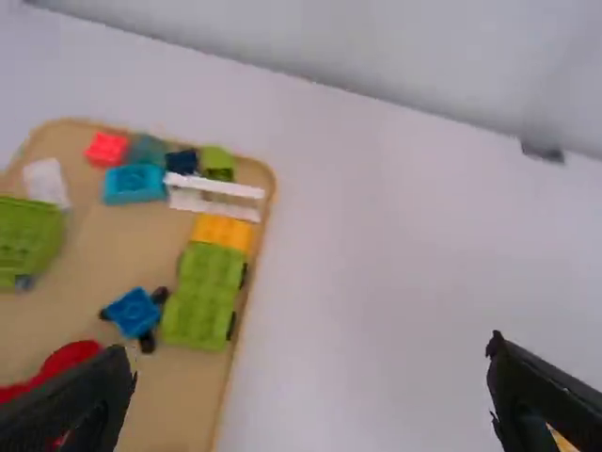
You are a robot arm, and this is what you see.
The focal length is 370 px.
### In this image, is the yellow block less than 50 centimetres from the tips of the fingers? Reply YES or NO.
YES

